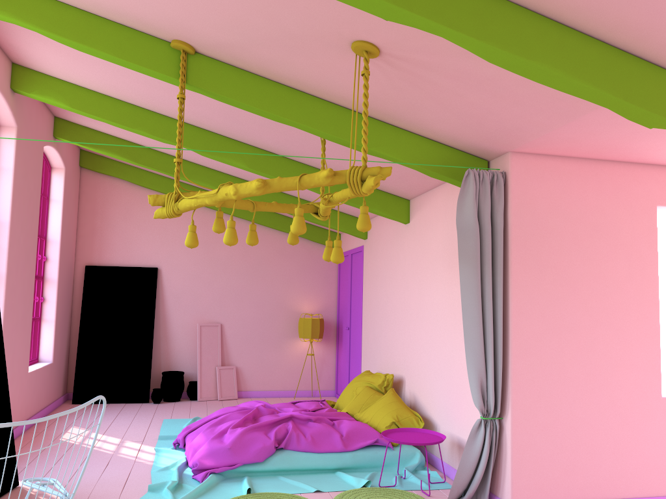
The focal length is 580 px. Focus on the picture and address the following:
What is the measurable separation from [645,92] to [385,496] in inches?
144

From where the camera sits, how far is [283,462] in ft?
18.2

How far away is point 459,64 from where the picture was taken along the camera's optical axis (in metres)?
3.64

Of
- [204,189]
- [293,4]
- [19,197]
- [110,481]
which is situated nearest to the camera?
[293,4]

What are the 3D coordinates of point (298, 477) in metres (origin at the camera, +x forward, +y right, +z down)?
(5.47, -0.32, 2.10)

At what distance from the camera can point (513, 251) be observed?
468cm

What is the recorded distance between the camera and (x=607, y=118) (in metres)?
3.88

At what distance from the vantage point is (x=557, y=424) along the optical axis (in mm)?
4648

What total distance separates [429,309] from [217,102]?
10.1 feet

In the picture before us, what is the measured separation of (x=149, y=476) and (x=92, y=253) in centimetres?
526

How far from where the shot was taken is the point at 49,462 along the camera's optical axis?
575 cm

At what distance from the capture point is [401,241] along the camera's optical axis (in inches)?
285

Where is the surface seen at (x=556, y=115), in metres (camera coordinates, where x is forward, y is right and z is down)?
(3.93, 1.52, -0.96)

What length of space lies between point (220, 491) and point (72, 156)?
6.26 m

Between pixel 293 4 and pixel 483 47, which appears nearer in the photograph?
pixel 483 47

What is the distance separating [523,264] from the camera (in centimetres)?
469

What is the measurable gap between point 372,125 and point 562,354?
2.45m

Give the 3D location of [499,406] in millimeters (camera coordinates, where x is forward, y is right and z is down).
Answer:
(4617, 1330, 1204)

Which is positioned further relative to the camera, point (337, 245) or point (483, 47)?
point (337, 245)

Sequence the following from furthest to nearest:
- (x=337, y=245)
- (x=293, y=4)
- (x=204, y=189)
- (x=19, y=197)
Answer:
(x=204, y=189), (x=19, y=197), (x=337, y=245), (x=293, y=4)

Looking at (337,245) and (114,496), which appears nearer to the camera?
(337,245)

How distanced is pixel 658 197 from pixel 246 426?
14.7 ft

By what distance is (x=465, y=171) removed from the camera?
501cm
